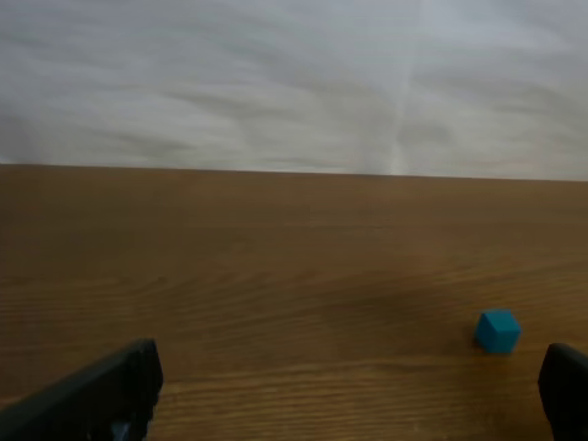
### How wide is the blue cube where the fingers would close on it?
3.9 cm

### Tell me how far into the scene the blue cube sits, measured from the camera.
34.1 cm

